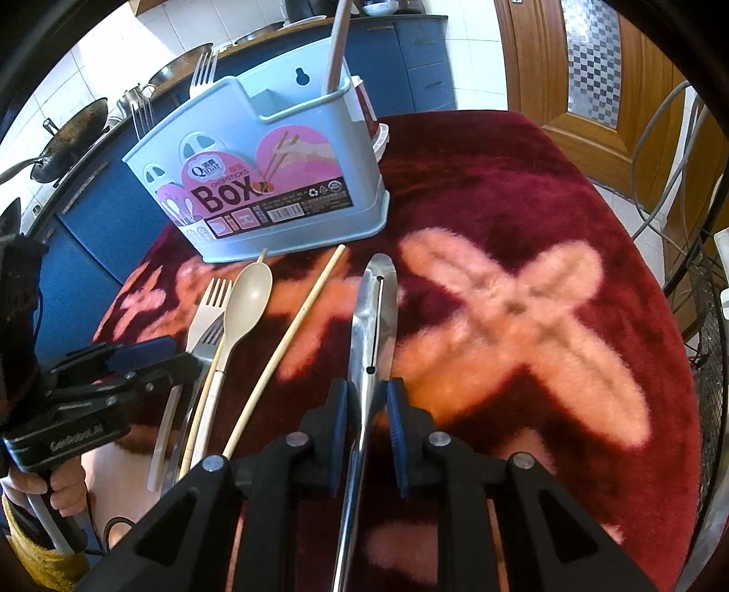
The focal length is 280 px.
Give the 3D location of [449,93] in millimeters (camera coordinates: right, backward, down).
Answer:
(432, -1047, -1143)

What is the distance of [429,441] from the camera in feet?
0.250

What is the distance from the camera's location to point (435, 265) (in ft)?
0.547

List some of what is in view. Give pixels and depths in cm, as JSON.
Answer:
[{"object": "plush cloth", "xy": [524, 182], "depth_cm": 19.2}, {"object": "knife", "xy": [374, 309], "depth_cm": 12.9}]

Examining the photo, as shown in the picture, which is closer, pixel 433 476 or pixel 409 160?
pixel 433 476

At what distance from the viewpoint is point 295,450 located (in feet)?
0.239

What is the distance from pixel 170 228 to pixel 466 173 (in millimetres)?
413

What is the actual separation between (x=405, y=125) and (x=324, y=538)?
1.371 ft

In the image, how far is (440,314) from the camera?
14.2cm

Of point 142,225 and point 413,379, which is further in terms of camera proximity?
point 142,225

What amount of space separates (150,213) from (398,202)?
0.629m

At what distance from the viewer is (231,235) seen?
0.205 metres

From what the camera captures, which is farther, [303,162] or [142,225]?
[142,225]

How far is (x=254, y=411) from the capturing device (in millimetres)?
134

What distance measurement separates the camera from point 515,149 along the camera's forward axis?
0.226m

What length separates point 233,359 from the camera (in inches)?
6.22

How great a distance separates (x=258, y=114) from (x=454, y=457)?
18.3cm

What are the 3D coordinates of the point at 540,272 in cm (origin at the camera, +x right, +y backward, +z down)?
(10.6, -14.4, -2.7)
